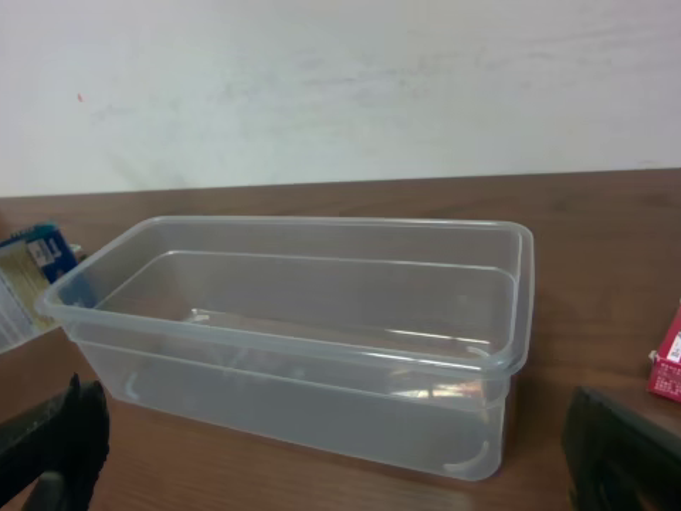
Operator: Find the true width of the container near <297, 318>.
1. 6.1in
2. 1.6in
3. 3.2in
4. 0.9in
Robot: 1. 6.1in
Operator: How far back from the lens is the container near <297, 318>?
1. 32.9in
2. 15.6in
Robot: 2. 15.6in
